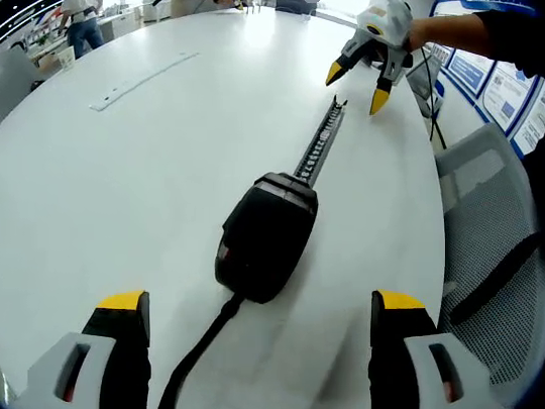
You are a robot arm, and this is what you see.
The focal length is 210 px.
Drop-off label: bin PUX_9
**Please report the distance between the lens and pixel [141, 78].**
0.329m or so.

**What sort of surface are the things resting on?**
They are resting on a smooth white tabletop.

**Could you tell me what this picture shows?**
A black tape measure with its blade partly pulled out lies on a white table between a gripper's two yellow-tipped fingers, with another yellow-tipped gripper held by someone further back.

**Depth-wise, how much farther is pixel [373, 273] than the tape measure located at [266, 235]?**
0.086m.

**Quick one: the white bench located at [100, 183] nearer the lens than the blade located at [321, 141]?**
Yes

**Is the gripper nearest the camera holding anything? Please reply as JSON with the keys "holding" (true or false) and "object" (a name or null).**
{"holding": false, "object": null}

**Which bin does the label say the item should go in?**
Bin PUX_9

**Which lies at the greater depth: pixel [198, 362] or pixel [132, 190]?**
Probably pixel [132, 190].

